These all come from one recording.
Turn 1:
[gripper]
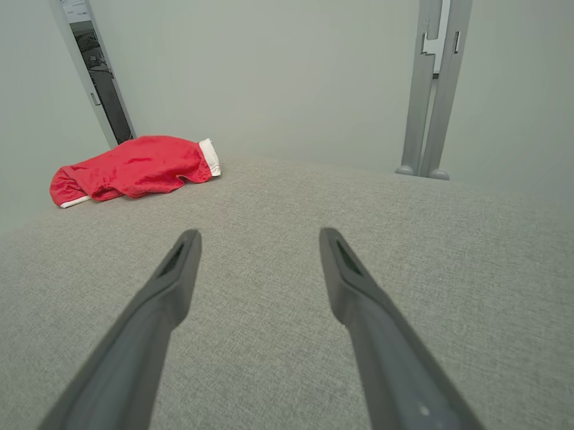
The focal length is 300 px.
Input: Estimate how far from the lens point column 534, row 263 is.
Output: 246 millimeters
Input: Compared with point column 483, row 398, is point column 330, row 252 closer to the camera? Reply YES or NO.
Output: YES
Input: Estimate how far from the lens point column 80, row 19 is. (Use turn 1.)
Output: 915 millimeters
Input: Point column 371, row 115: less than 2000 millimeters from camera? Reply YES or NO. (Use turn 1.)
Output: YES
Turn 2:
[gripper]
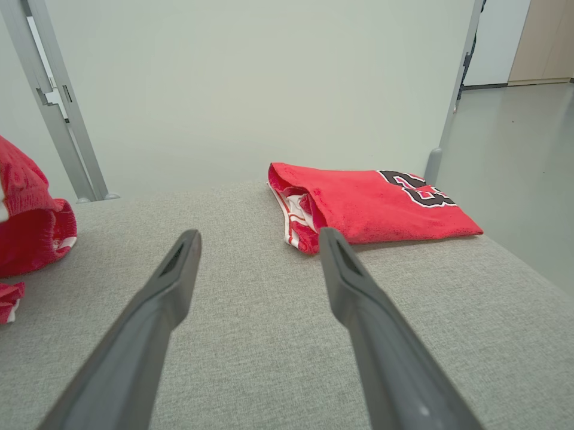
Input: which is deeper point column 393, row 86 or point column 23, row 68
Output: Point column 393, row 86
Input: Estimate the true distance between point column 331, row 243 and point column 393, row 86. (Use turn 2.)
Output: 841 millimeters
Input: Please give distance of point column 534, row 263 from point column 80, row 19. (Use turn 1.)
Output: 1331 millimeters
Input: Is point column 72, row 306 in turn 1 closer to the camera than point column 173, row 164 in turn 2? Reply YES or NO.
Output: YES
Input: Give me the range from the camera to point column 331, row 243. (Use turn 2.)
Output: 102 millimeters
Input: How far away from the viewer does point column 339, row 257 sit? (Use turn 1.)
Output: 99 millimeters
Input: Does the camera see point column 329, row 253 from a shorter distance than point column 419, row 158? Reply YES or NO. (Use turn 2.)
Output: YES
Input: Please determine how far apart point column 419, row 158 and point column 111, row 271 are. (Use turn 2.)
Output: 934 millimeters
